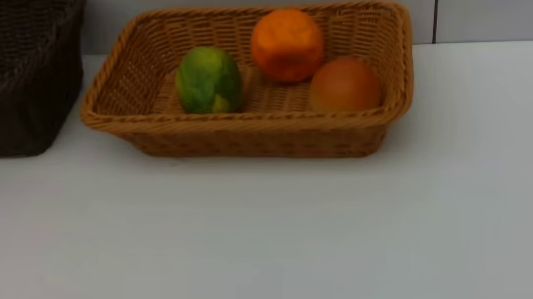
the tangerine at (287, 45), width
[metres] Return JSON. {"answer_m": 0.073}
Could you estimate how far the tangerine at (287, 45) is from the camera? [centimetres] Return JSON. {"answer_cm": 56.8}
